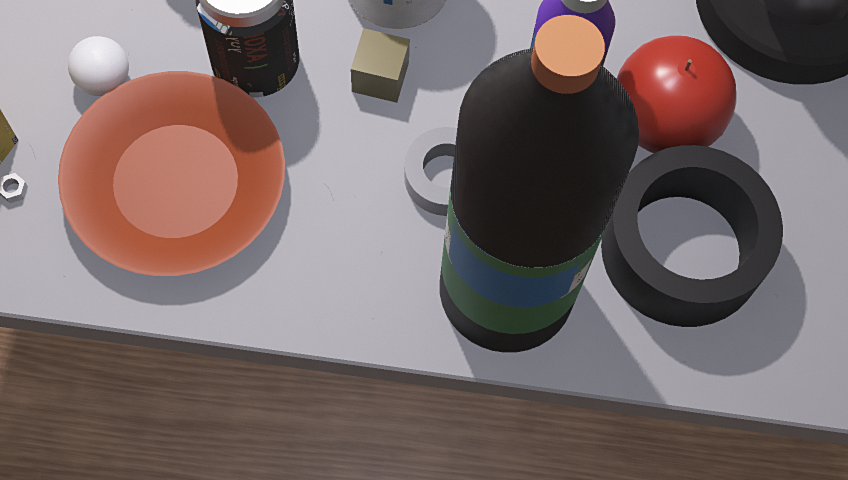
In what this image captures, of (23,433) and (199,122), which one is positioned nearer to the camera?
(199,122)

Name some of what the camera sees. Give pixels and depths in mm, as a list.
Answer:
- nut [18, 192]: 860 mm
- plate [171, 173]: 873 mm

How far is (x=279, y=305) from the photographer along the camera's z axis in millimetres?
846

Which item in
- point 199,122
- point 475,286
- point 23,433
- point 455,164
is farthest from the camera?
point 23,433

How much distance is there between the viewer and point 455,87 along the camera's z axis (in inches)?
35.73

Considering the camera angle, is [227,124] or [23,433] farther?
[23,433]

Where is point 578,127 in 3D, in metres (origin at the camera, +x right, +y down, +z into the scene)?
(0.069, -0.051, 0.593)

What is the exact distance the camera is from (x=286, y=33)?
2.770 ft

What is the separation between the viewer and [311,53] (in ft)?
2.999

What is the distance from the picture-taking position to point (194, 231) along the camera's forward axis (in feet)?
2.817

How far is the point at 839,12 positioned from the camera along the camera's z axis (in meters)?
0.886

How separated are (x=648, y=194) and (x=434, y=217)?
0.460 feet

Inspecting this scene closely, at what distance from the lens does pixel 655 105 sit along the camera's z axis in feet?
2.740

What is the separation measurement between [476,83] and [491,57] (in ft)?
0.931

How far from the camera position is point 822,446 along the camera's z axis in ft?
4.757

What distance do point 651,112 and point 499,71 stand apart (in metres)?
0.243

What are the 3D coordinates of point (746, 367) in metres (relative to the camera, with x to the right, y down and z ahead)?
(0.205, 0.081, 0.839)

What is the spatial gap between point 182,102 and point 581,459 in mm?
725
